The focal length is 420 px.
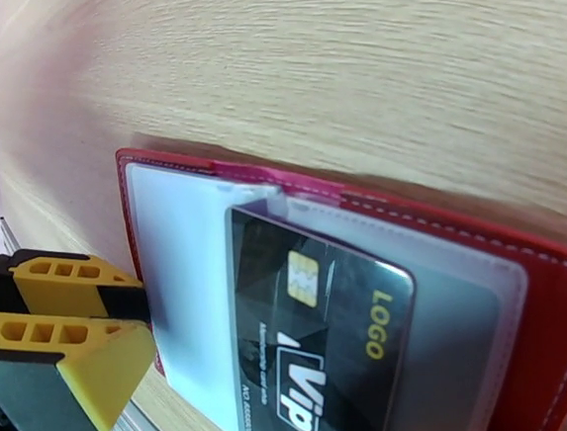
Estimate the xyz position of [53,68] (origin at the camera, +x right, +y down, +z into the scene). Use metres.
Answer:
(-0.143, -0.095, 0.216)

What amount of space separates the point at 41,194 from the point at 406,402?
0.310 metres

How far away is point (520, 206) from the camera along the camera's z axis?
0.210 feet

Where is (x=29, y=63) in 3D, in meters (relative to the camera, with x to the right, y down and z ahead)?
(-0.203, -0.126, 0.264)

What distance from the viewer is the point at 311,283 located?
3.57 inches

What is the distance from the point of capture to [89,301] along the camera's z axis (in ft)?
0.509

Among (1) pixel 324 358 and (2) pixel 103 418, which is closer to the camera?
(1) pixel 324 358

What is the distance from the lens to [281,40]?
0.093 m

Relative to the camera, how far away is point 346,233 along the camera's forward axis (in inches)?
3.28

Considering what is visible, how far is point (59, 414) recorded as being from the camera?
0.113m

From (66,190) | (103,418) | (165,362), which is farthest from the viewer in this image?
(66,190)

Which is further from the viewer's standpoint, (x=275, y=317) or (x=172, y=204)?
(x=172, y=204)

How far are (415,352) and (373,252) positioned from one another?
21 mm

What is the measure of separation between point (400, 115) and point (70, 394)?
0.123 meters

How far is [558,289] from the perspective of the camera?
58mm

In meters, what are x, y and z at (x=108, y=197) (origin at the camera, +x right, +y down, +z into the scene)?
(-0.082, -0.010, 0.183)

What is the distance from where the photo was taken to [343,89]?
0.085m

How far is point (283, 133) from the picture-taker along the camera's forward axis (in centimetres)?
9.9

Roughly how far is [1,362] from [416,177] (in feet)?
0.415

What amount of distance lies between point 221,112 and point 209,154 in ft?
0.046

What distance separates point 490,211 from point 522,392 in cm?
3.6

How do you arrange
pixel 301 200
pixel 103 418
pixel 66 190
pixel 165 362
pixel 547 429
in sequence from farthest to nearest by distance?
pixel 66 190, pixel 165 362, pixel 103 418, pixel 301 200, pixel 547 429

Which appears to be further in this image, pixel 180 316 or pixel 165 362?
pixel 165 362
